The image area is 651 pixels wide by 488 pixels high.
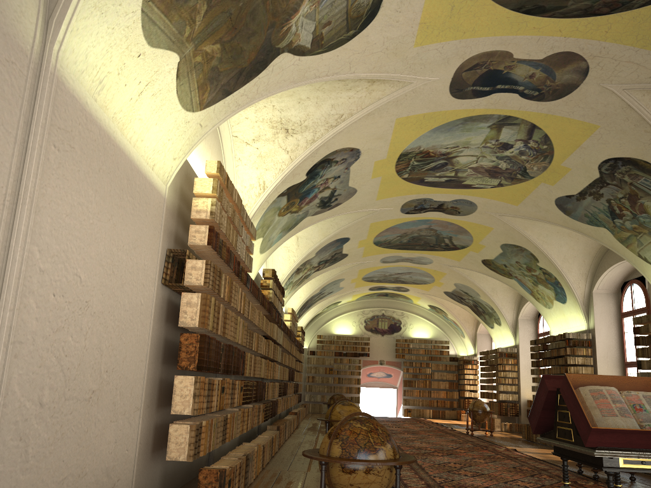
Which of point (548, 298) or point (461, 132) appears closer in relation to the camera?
point (461, 132)

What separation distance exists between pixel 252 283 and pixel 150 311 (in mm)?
4677

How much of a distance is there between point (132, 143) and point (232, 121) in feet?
15.9

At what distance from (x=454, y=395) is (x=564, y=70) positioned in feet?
91.6

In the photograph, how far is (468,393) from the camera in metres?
33.8

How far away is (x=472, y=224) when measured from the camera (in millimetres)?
19506

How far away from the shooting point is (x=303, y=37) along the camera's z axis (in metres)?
7.81

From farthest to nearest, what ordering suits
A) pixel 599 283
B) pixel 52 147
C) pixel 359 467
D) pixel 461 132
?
pixel 599 283
pixel 461 132
pixel 359 467
pixel 52 147

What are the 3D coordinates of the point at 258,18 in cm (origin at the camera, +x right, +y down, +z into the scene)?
(-81, -288, 684)

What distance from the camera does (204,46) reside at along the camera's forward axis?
21.3 ft

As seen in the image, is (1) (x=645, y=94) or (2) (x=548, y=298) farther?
(2) (x=548, y=298)

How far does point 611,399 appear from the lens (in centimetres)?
599

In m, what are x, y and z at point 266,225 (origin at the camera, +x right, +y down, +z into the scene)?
(-1.41, -0.71, 13.37)

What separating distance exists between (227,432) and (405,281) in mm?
22210

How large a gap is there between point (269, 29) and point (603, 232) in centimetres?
1211

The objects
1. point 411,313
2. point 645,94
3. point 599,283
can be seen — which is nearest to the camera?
point 645,94

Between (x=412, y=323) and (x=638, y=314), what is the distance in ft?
64.6

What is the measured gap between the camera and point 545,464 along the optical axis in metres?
14.2

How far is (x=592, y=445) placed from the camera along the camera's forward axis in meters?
5.74

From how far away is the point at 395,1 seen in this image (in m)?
7.96

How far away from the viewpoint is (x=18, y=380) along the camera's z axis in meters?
4.12

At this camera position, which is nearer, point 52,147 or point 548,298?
point 52,147

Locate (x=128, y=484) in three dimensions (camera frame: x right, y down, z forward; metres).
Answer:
(-2.27, 2.64, 6.50)
